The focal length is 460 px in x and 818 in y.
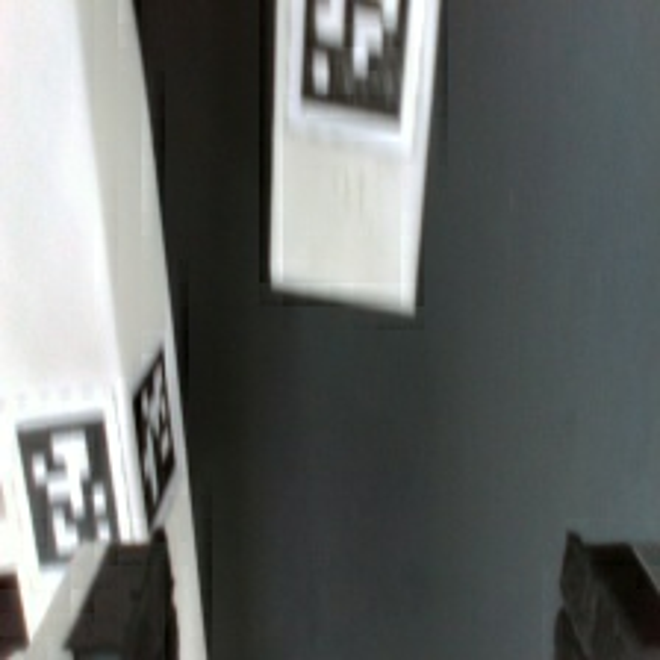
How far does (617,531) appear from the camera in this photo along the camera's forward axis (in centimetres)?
14.1

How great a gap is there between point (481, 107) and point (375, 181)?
1.72 inches

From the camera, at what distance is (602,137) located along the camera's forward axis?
12.1cm

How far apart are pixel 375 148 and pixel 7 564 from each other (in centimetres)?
10.0

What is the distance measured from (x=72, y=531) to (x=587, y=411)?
13.6cm

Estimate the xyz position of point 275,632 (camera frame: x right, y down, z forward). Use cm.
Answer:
(-1.9, 5.4, 14.6)

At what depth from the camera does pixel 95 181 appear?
94mm

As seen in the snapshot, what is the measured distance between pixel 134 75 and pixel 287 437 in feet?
0.22

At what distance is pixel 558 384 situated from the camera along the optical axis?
0.13m

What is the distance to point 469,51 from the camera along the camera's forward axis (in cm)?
11.8

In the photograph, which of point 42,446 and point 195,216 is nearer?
point 42,446

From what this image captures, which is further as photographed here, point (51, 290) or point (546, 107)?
point (546, 107)

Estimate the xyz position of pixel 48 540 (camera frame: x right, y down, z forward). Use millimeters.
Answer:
(-65, 28, 107)

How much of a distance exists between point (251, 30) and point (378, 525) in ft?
0.28

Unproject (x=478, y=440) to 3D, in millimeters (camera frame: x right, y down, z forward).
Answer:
(42, 19, 135)

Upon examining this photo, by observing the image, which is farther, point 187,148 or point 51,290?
point 187,148

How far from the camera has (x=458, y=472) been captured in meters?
0.14

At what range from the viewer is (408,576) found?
0.14 metres

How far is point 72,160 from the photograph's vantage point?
0.306 ft

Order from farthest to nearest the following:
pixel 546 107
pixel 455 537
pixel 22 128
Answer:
pixel 455 537 → pixel 546 107 → pixel 22 128

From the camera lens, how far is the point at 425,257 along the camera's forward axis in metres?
0.13

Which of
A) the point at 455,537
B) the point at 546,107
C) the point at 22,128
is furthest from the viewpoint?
the point at 455,537

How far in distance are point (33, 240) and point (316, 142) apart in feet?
0.20
